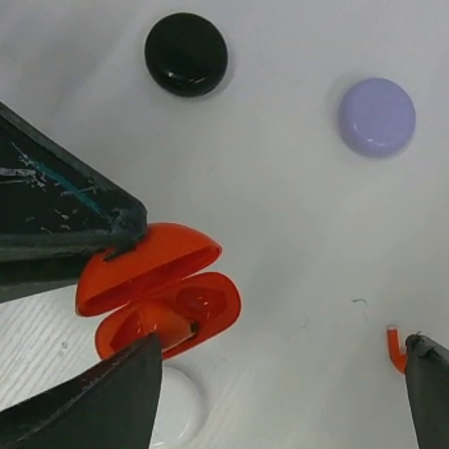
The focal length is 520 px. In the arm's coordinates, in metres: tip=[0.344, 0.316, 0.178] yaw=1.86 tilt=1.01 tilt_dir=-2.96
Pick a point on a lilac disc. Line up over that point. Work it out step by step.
Lilac disc: pixel (375, 110)
Going straight down, the gripper lands at: (241, 344)
Error right in the image ≈ 0.080 m
Error up in the image ≈ 0.142 m
Image right, in the arm's axes = (cos(yaw), sin(yaw)) = (cos(1.86), sin(1.86)) = (-0.285, 0.958)
Image up, in the arm's axes = (-sin(yaw), cos(yaw)) = (-0.958, -0.285)
Move = error right × image right + error up × image up = 0.080 × (-0.285, 0.958) + 0.142 × (-0.958, -0.285) = (-0.159, 0.036) m
Target = tip + move = (0.344, 0.316) + (-0.159, 0.036) = (0.185, 0.352) m
Length of the move = √((-0.159)² + 0.036²) = 0.163 m
Lined up already (within 0.02 m)? 0.163 ≥ 0.02, so no
